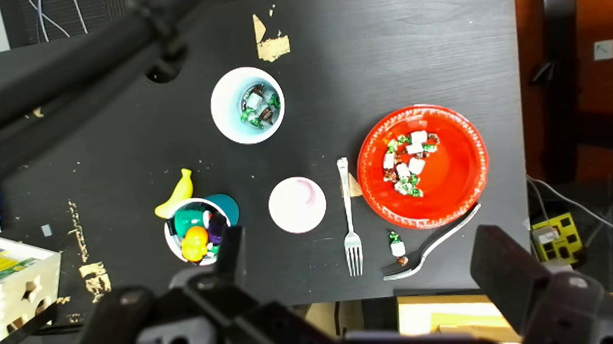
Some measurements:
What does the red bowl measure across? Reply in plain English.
The red bowl: about 17.6 centimeters.
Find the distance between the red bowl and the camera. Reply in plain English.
Depth: 63.1 centimeters.
